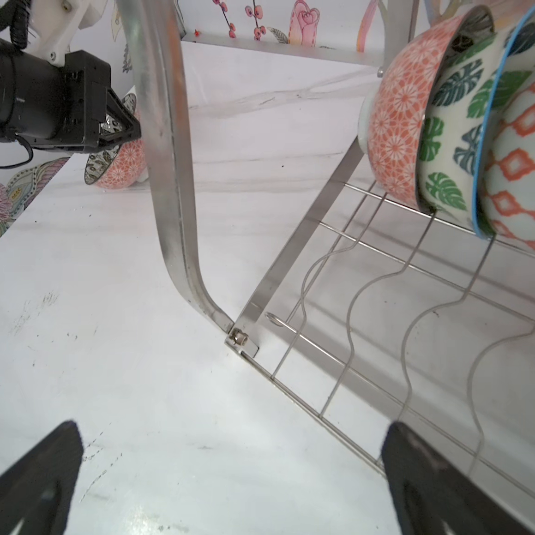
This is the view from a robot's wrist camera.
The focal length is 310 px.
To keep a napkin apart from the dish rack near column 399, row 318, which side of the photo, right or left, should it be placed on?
Left
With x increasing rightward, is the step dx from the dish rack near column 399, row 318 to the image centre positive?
No
